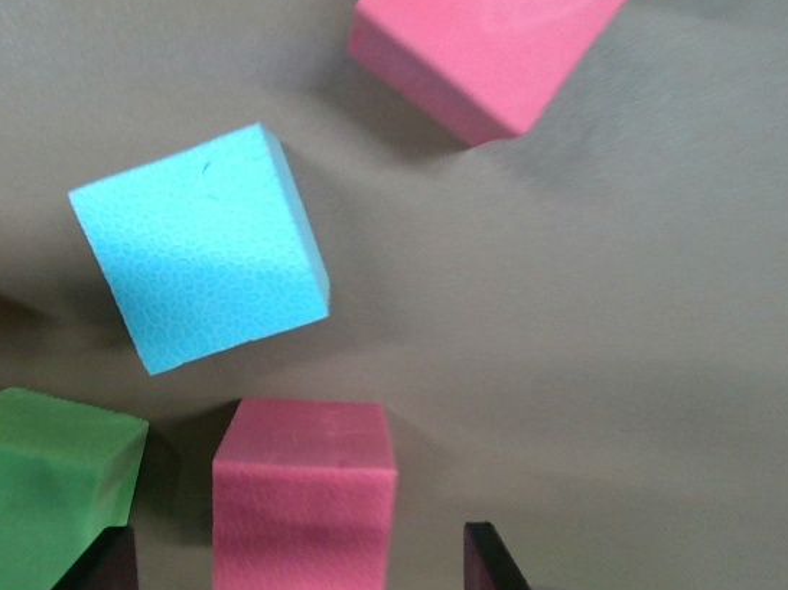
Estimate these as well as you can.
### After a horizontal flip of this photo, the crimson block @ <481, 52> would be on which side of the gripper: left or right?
Left

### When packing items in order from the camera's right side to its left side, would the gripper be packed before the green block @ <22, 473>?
Yes

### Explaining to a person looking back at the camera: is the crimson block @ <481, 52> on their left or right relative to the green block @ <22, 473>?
Left

